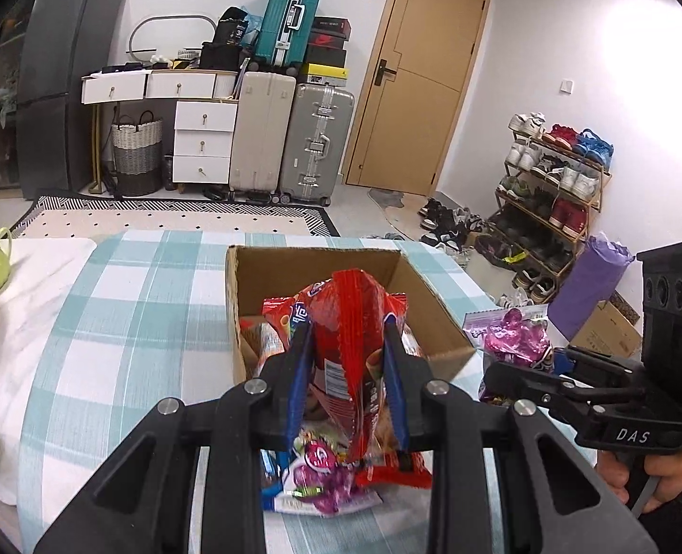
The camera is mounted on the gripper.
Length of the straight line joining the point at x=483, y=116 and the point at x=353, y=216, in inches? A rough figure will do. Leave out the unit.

73

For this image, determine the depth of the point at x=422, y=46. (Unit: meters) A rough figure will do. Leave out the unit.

2.09

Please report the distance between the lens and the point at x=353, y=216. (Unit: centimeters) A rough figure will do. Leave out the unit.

205

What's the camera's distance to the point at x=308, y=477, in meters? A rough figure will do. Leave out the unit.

0.19

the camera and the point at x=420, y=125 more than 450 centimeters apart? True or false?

false

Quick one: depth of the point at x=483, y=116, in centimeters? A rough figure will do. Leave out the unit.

242

